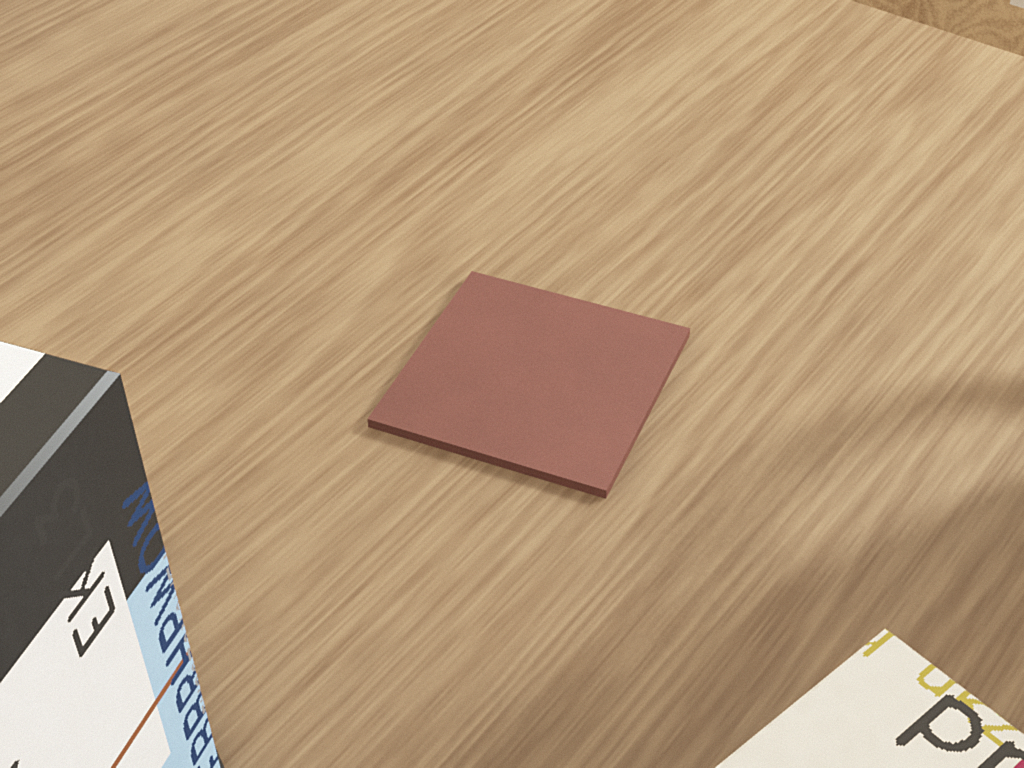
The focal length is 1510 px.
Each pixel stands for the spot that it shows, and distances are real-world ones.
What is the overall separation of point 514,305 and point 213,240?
0.083m

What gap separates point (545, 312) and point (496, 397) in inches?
1.24

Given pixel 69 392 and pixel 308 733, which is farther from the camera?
pixel 308 733

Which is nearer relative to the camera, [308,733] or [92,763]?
[92,763]

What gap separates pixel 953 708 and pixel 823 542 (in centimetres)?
6.7

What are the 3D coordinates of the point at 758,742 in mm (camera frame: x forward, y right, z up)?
(243, 40, -58)

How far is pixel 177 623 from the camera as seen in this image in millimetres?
175

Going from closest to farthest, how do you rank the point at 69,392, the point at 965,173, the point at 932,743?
the point at 69,392, the point at 932,743, the point at 965,173

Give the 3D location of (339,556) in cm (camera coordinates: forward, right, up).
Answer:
(30.9, -3.5, -3.5)

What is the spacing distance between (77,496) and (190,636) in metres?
0.153

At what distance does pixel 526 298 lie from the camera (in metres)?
0.364

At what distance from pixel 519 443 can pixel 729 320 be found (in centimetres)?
6.7

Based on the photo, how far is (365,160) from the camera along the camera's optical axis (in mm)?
412

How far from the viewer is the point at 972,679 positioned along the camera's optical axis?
0.936ft

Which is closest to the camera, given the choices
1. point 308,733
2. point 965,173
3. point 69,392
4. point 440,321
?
point 69,392

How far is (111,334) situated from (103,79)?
11.7 centimetres

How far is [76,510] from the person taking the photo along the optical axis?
0.148m

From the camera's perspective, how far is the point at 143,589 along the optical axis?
16.5cm

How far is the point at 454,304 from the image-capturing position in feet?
1.191

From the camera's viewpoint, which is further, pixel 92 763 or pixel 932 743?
pixel 932 743

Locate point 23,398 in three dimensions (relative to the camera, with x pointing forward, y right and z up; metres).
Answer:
(0.146, -0.047, -0.001)

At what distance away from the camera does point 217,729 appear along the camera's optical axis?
10.98 inches

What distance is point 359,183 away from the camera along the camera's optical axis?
1.327 feet
